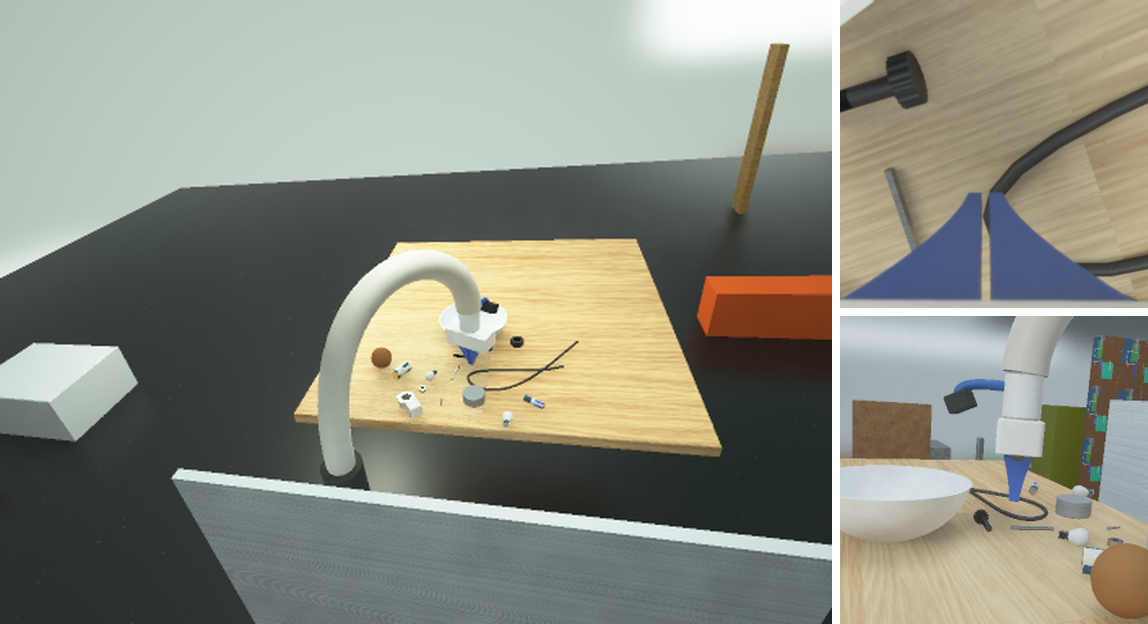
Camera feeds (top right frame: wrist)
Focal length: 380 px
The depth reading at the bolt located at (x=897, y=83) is 0.124 m.
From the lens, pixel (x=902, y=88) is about 0.125 m away.
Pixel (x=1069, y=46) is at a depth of 0.139 m.
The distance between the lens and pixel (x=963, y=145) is 0.154 m.
